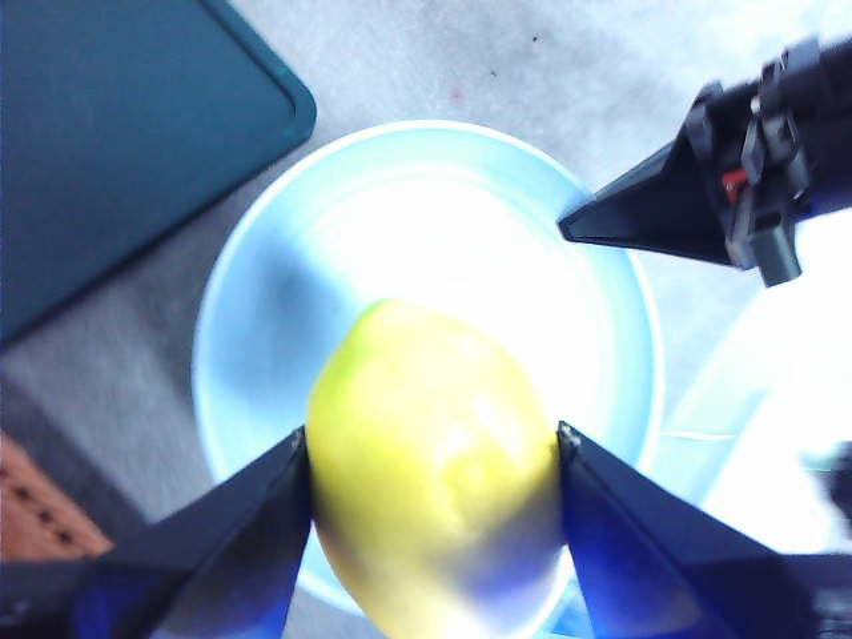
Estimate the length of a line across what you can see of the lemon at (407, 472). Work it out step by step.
Physical span ≈ 4.7 cm
Edges: (313, 480), (557, 461)
Span in pixels = sqrt((557 - 313)^2 + (480 - 461)^2) = 245 px
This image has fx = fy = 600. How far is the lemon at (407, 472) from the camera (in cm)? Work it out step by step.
Distance = focal length * physical span / span in pixels = 600 * 4.7 / 245 = 11.5 cm
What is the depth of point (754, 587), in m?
0.071
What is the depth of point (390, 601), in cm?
11.1
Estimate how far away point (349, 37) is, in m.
0.395
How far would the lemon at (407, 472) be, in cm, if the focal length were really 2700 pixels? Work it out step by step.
Distance = focal length * physical span / span in pixels = 2700 * 4.7 / 245 = 51.8 cm
